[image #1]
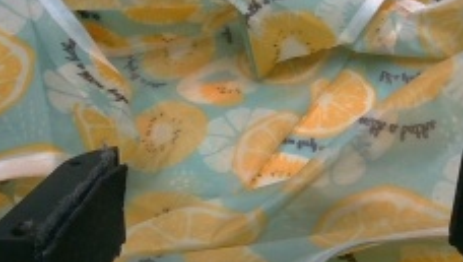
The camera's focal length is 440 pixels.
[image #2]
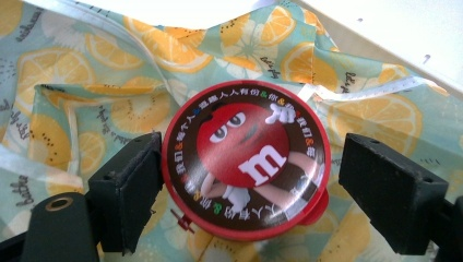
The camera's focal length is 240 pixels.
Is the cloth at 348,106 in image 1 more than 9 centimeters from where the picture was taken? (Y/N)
Y
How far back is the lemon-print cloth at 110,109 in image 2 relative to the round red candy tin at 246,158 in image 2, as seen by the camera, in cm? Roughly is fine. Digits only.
10
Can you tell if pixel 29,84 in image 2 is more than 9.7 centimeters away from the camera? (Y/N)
Y
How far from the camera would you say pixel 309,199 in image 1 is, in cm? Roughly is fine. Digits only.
14
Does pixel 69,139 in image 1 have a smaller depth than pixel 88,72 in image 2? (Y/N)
Y
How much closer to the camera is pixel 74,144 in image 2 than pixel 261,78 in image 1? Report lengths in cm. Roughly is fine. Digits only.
8
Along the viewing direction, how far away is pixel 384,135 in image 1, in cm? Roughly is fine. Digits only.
14
